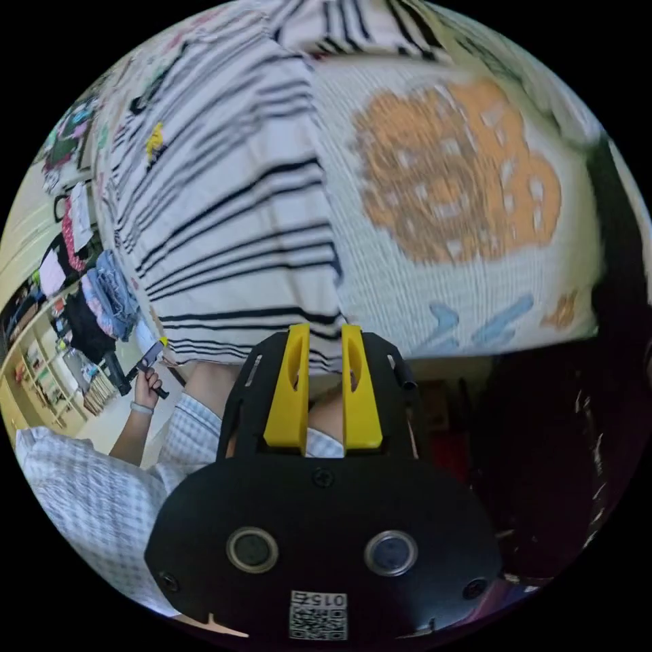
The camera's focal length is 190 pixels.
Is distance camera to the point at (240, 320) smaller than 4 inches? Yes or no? No
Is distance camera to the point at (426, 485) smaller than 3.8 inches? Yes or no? Yes
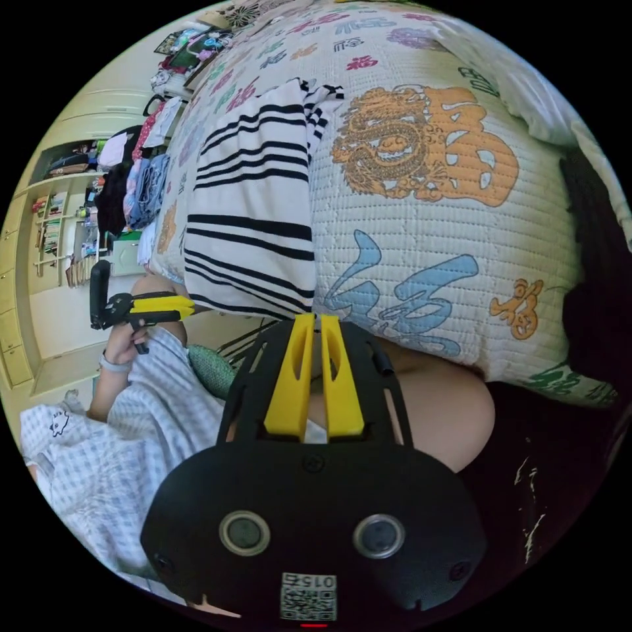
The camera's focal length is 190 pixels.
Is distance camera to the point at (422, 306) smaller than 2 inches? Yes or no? No
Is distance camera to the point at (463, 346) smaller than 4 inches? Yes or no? No
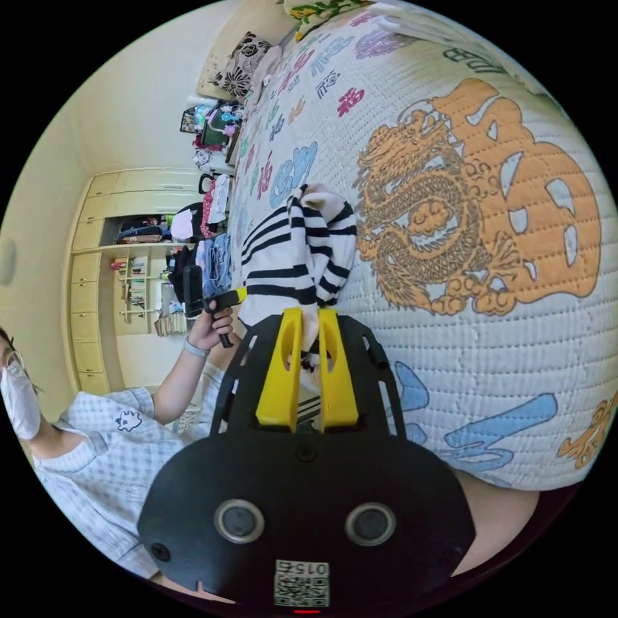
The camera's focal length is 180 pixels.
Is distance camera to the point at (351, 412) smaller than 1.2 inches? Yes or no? No
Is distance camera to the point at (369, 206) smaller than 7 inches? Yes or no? Yes
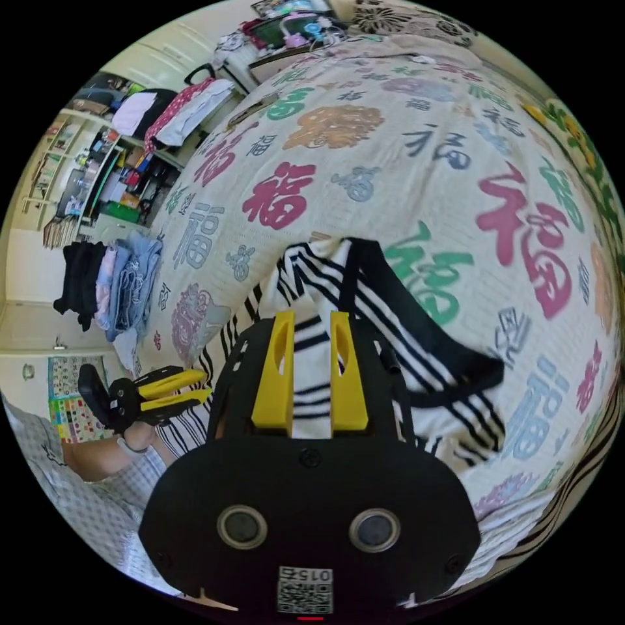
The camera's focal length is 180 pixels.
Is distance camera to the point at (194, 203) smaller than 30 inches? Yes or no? Yes
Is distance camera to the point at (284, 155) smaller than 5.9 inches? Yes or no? No
